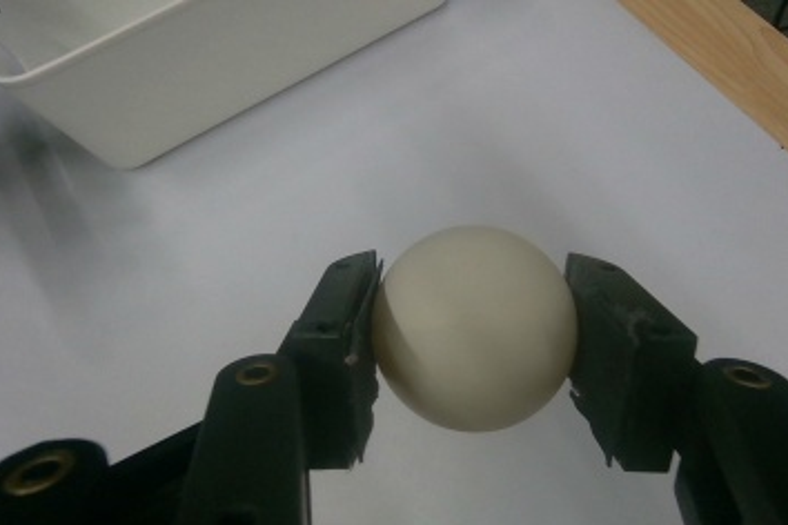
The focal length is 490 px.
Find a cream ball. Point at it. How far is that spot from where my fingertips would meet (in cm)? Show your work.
Where the fingertips would meet: pixel (460, 294), depth ≈ 11.2 cm
Cream ball: pixel (475, 328), depth ≈ 8.5 cm
Forward = object depth - fingertip depth = 8.5 - 11.2 = -2.7 cm
Right of the fingertips ≈ 0.0 cm
Down from the fingertips ≈ 0.4 cm
Total distance = √(forward² + right² + down²) = √((-2.7)² + 0.0² + 0.4²) = 2.7 cm
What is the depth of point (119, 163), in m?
0.30
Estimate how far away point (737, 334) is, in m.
0.27
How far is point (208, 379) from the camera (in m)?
0.27
